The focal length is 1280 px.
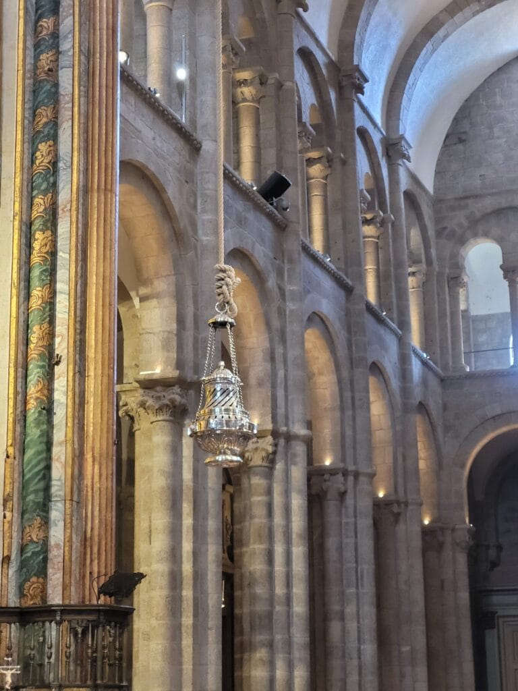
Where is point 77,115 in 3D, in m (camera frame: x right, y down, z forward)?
(-1.52, -1.92, 10.69)

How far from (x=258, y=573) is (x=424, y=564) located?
10.4m

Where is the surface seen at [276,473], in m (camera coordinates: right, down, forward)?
(0.24, 1.75, 17.52)

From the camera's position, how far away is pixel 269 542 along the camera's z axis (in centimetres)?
1703

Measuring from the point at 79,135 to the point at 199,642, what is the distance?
6366 mm

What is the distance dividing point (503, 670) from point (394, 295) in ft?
33.1

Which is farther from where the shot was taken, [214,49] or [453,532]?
[453,532]

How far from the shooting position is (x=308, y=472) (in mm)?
20609

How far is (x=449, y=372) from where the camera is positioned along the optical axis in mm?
27672

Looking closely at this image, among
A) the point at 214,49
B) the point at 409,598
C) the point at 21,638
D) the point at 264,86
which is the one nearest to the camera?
the point at 21,638

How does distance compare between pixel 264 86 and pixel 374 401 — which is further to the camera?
pixel 374 401

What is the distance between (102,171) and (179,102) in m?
5.59

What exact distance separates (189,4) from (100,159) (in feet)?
20.6

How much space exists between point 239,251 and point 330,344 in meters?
4.02

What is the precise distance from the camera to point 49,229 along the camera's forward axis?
1042 cm

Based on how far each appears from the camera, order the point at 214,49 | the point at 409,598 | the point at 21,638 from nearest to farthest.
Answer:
the point at 21,638 < the point at 214,49 < the point at 409,598

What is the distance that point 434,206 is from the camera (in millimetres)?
29156

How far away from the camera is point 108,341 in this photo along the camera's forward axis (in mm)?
10352

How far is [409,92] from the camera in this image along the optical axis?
1030 inches

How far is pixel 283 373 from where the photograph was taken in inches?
711

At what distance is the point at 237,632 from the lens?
54.9ft

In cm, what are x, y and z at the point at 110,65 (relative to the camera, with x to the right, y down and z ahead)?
(-129, -244, 1116)

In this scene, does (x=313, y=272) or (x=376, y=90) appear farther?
(x=376, y=90)
